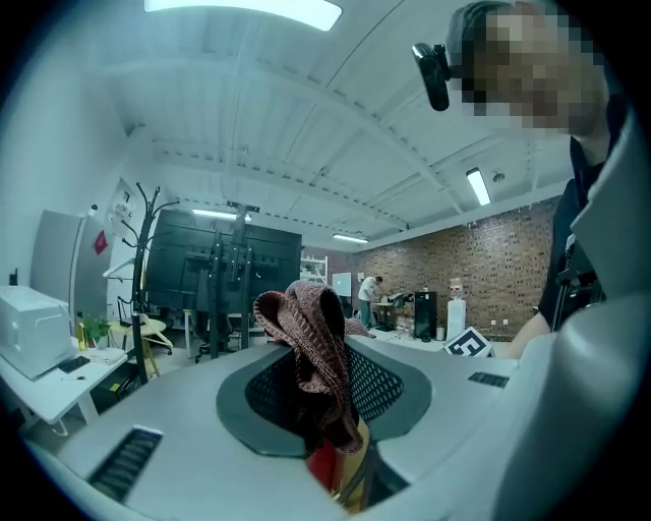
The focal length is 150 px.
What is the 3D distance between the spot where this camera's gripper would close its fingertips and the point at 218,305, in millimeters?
1085

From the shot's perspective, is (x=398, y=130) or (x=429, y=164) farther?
(x=429, y=164)

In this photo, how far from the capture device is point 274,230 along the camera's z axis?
4.229ft

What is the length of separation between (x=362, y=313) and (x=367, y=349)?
4.190 metres

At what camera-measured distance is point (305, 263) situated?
3991 mm

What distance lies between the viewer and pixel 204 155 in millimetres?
1686

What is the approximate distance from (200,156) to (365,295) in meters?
4.421

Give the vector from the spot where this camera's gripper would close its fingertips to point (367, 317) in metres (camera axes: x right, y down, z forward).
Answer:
(1.225, 1.625, 3.646)

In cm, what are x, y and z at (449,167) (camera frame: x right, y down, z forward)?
(196.9, -133.1, 175.8)

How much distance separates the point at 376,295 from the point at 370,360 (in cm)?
441.7

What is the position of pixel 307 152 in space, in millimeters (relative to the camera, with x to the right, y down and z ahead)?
(-173, -1376, 1848)

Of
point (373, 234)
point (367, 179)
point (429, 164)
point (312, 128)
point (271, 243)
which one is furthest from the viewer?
point (373, 234)

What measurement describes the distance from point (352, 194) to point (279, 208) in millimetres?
1663

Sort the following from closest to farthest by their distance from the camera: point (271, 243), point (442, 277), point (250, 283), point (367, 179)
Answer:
point (250, 283) < point (271, 243) < point (367, 179) < point (442, 277)

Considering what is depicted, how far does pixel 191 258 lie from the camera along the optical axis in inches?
33.61

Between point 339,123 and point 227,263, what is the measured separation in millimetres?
1785

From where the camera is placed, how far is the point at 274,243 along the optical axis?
1.254 metres

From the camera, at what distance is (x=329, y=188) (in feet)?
8.811

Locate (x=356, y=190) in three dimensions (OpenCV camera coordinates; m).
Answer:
(0.667, -1.177, 2.695)

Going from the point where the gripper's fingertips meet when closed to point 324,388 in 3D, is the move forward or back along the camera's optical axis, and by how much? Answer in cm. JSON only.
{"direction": "back", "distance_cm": 3.4}

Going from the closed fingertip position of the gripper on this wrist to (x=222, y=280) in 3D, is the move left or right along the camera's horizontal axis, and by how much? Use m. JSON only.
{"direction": "left", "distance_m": 0.688}

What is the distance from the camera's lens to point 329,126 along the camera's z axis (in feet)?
4.738

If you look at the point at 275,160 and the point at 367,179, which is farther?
the point at 367,179

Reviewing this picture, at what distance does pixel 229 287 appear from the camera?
0.970 meters

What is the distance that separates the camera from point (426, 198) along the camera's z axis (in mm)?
2663

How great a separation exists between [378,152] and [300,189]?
4.475 feet
